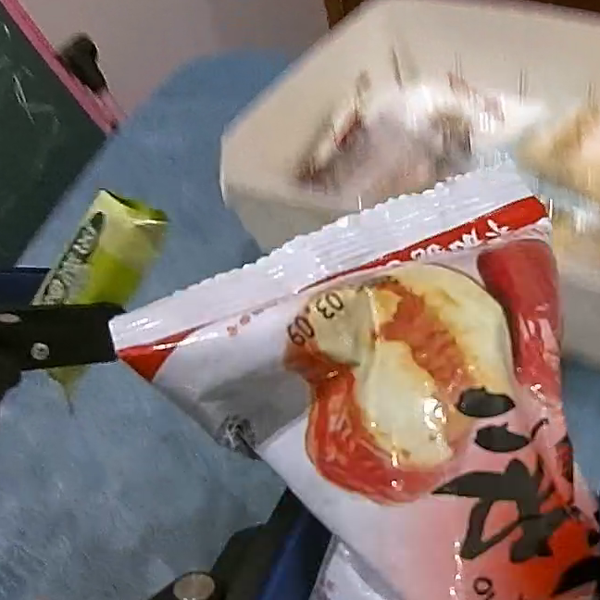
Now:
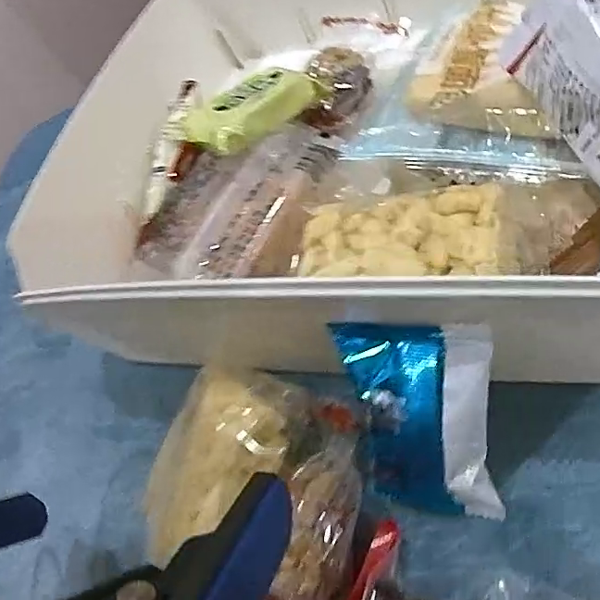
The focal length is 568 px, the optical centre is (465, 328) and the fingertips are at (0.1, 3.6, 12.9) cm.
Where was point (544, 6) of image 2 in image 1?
out of view
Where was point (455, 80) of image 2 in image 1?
[559, 151]
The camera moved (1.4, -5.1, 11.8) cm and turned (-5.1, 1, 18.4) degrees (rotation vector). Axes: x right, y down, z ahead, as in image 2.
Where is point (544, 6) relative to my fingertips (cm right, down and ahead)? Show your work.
Same point in image 1: out of view, so can't triangulate
Depth ≈ 19.7 cm
Right of the camera ≈ 3.1 cm
Down from the camera ≈ -12.7 cm
From the fingertips = (right, down, depth) - fingertips = (3.1, -12.7, 19.7) - (0.1, 3.6, 12.9) = (3.0, -16.3, 6.8) cm
Is that point where the fingertips would close? no
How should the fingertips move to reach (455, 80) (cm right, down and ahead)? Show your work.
Same point in image 1: (559, 151)
Lens distortion: too large to triangulate
Depth ≈ 23.0 cm
Right of the camera ≈ -0.5 cm
Down from the camera ≈ -10.8 cm
From the fingertips = (right, down, depth) - fingertips = (-0.5, -10.8, 23.0) - (0.1, 3.6, 12.9) = (-0.6, -14.4, 10.1) cm
Is that point where the fingertips would close? no
